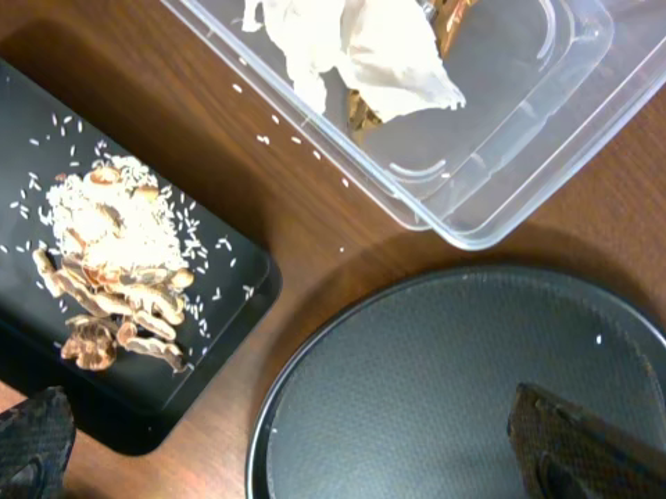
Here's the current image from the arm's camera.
How far is the spot at pixel 368,50 located from the spot at pixel 124,63? (Unit: mm) Return JSON.
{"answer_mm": 167}
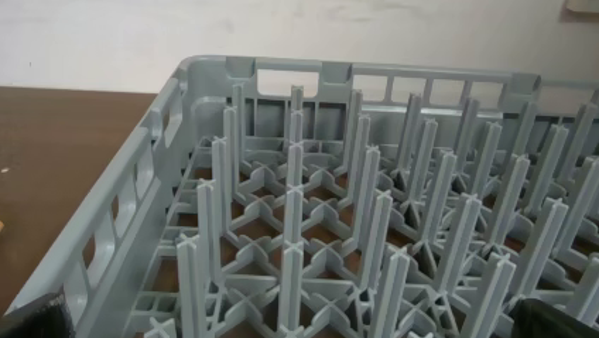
How far is the spot at pixel 133,7 located from the spot at pixel 96,167? (Unit: mm) Return JSON.
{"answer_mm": 234}
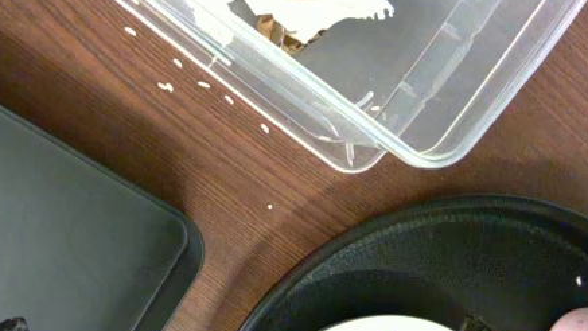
How far is the spot at pixel 225,193 located from the spot at pixel 568,164? (Unit: mm) Return JSON.
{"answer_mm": 240}
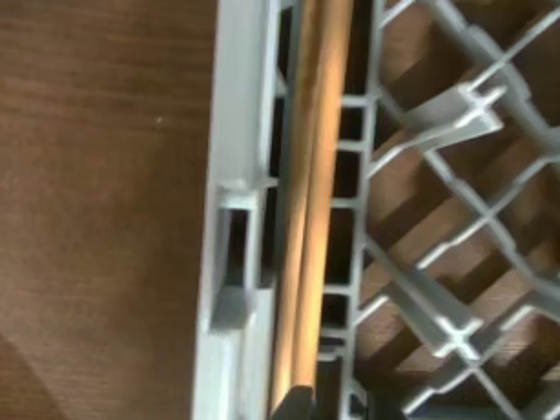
How far is the spot at pixel 42,256 located from the spot at pixel 497,10? (Unit: mm) Return JSON.
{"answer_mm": 196}
